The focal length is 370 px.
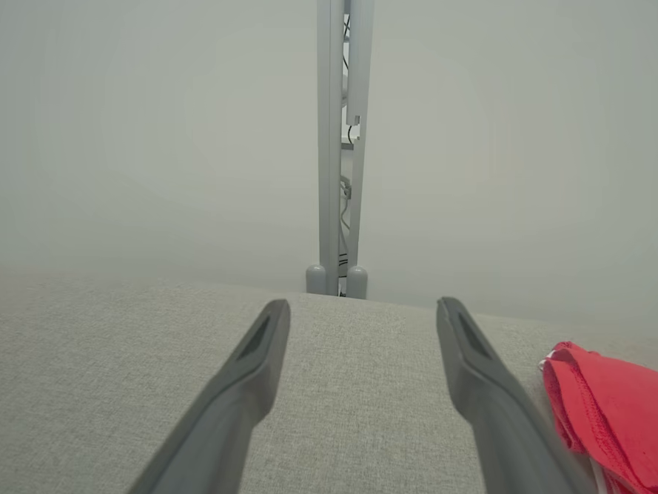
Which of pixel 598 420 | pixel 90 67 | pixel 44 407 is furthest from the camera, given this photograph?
pixel 90 67

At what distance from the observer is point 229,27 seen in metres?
0.56

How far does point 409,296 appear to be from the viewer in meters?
0.69

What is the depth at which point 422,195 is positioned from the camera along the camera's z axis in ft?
1.97

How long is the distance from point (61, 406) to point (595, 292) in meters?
0.73

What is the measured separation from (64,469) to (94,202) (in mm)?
648

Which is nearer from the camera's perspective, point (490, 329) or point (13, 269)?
point (490, 329)

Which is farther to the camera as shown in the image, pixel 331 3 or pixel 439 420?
pixel 331 3

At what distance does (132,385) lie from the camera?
247mm

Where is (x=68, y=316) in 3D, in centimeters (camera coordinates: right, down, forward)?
(-22.6, 6.1, 32.6)

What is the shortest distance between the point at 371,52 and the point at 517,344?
44.2cm

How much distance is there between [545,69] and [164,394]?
1.911 ft

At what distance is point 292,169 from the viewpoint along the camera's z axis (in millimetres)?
624

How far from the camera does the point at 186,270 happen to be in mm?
754

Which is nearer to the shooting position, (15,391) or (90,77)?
(15,391)

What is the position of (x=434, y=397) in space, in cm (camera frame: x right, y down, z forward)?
(7.3, 10.4, 24.0)

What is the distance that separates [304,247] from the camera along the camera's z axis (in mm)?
681

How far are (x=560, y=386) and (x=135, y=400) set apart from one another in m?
0.27

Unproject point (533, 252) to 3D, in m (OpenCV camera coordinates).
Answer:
(0.344, 0.008, 0.591)

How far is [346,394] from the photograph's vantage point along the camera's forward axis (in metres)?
0.24

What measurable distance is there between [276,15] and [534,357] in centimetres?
54.3

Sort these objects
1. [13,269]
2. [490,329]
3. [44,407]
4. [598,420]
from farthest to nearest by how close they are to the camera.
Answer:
[13,269] → [490,329] → [44,407] → [598,420]

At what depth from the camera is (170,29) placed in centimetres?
57.3
